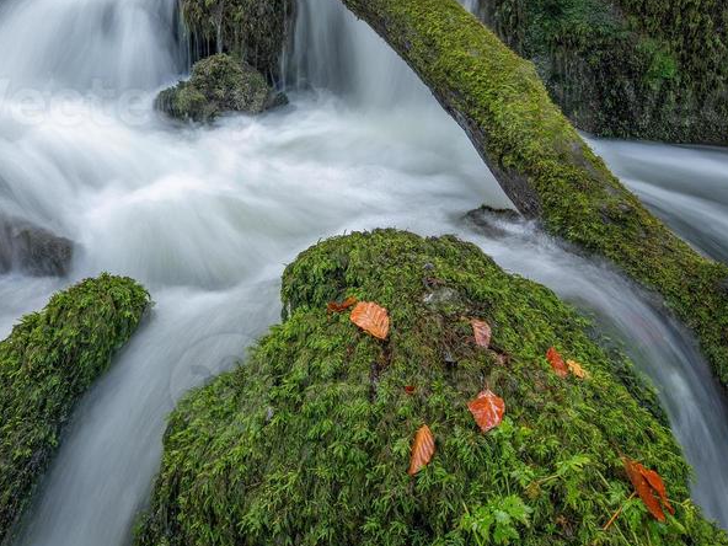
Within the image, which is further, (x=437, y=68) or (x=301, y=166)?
(x=301, y=166)

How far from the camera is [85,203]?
4.52 metres

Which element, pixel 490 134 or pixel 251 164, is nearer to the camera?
pixel 490 134

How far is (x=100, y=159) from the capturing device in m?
4.92

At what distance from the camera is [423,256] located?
98.5 inches

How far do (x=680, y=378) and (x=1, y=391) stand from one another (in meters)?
2.33

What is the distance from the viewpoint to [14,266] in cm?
382

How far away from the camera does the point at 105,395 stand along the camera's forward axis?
2.89 meters

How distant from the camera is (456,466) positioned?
188 cm

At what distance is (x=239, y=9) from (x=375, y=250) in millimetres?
3792

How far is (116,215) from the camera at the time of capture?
4387mm

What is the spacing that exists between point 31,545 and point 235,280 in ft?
5.34

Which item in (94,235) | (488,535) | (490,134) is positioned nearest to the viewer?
(488,535)

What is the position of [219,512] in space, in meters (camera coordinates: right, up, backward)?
(-0.38, -0.59, -2.03)

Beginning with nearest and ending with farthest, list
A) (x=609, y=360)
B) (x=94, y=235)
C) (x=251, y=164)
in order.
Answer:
(x=609, y=360) → (x=94, y=235) → (x=251, y=164)

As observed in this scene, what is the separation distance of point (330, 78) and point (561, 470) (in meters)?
4.81

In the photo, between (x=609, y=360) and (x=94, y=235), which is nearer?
(x=609, y=360)

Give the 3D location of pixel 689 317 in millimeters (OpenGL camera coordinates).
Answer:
(1086, -121, -2691)

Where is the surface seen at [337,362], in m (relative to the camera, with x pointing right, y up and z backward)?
(-0.08, -0.23, -2.14)

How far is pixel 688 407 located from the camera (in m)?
2.79

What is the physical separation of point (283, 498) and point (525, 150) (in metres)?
1.88

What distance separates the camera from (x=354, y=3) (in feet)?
14.5

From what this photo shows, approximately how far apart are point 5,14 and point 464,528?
6.89 meters
